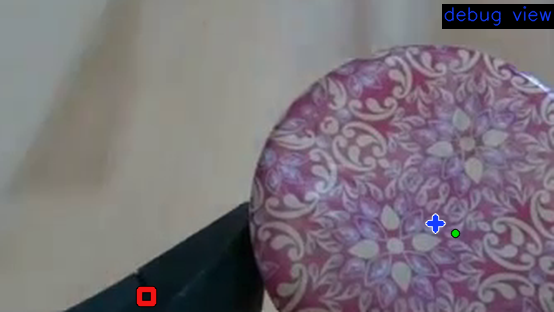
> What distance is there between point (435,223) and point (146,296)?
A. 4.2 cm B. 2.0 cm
A
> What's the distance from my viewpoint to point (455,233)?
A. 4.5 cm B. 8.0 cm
B
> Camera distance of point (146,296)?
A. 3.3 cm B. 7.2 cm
B
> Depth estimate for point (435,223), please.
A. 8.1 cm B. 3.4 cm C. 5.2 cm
A
